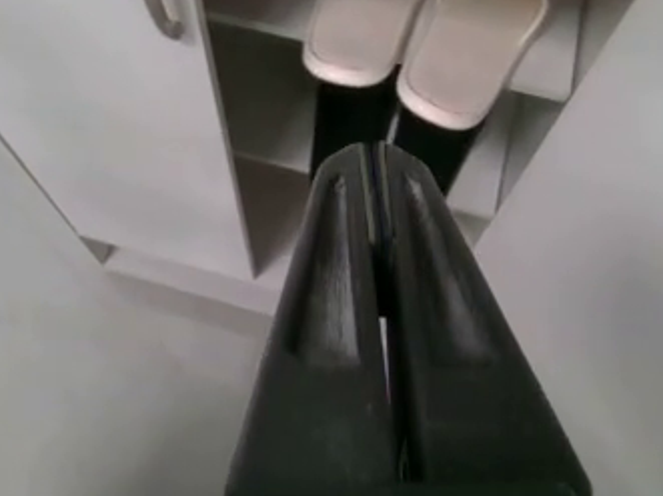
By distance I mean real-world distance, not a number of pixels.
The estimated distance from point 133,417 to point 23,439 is 6.6 inches.
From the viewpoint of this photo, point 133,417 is 37.9 inches away.
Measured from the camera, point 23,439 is 38.3 inches away.
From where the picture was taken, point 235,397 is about 38.5 inches away.
